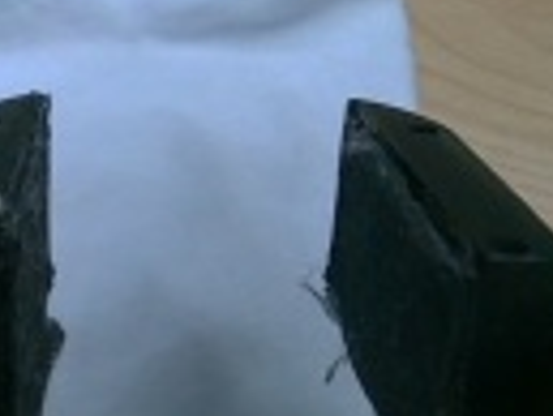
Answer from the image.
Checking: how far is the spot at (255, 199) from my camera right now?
I'd say 15.3 cm.
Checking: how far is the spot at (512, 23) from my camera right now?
I'd say 18.4 cm.
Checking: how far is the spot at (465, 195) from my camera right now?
I'd say 8.2 cm.
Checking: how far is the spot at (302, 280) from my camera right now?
I'd say 15.0 cm.
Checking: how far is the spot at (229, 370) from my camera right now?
I'd say 14.2 cm.
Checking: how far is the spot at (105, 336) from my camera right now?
I'd say 14.1 cm.
